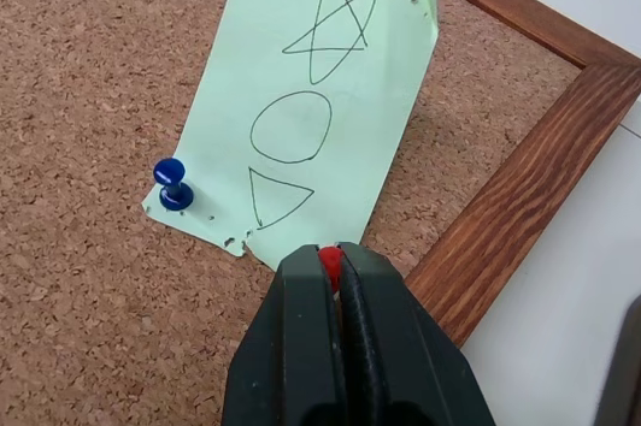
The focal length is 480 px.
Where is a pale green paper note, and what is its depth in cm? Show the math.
Position in the image: (295, 123)
Endpoints: (206, 66), (398, 142)
Apparent size = sqrt((398 - 206)**2 + (142 - 66)**2) = 206 px
Real size ~ 5.1 cm
Distance = focal length * real size / apparent size = 480 * 5.1 / 206 = 11.9 cm
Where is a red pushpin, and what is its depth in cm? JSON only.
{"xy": [330, 255], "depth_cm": 9.4}
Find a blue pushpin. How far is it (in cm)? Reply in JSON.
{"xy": [170, 171], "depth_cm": 10.2}
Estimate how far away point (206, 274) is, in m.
0.104
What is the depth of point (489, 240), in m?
0.113
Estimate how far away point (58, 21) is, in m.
0.138
